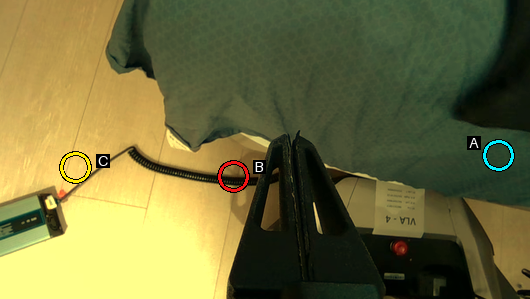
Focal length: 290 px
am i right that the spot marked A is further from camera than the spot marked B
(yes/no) no
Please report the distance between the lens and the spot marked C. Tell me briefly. It's roughly 66.9 centimetres from the lens.
